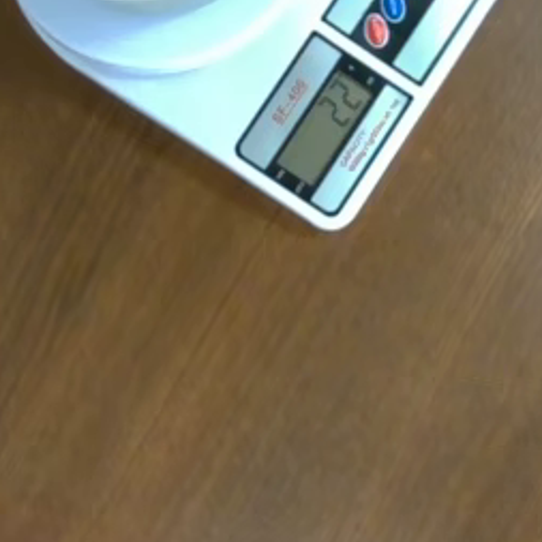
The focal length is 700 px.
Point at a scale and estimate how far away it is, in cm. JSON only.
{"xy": [294, 93], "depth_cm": 31.9}
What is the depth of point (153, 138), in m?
0.340
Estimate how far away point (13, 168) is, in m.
0.341
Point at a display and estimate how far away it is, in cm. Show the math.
Position in the image: (343, 99)
Edge pixels: (293, 175), (355, 82)
Size in pixels = sqrt((355 - 293)^2 + (175 - 82)^2) = 112 px
True size ≈ 5.1 cm
Depth = focal length * true size / size in pixels = 700 * 5.1 / 112 = 31.9 cm
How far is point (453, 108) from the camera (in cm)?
33.7
